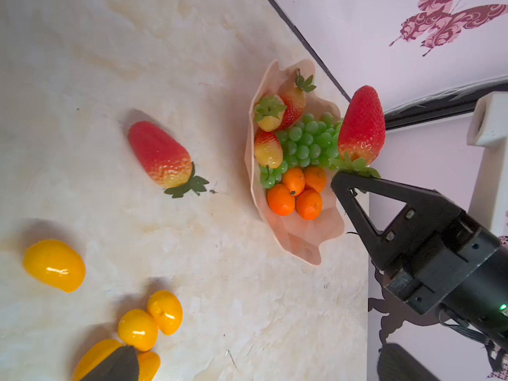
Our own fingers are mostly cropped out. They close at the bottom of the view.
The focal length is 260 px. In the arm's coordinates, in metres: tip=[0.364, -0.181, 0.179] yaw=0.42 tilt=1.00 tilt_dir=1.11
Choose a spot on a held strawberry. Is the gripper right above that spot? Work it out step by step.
Held strawberry: at (362, 124)
Going straight down, the gripper lands at: (94, 301)
Gap right in the picture: about 0.122 m
Gap up in the picture: about 0.125 m
Picture right, in the arm's axes = (cos(yaw), sin(yaw)) = (cos(0.42), sin(0.42)) = (0.913, 0.408)
Picture up, in the arm's axes = (-sin(yaw), cos(yaw)) = (-0.408, 0.913)
Move = gap right * picture right + gap up * picture up = 0.122 * (0.913, 0.408) + 0.125 * (-0.408, 0.913) = (0.060, 0.164) m
Target = tip + move = (0.364, -0.181) + (0.060, 0.164) = (0.424, -0.017) m
Distance to move = sqrt(0.060^2 + 0.164^2) = 0.175 m
Lined up (within 0.02 m)? 0.175 >= 0.02, so no
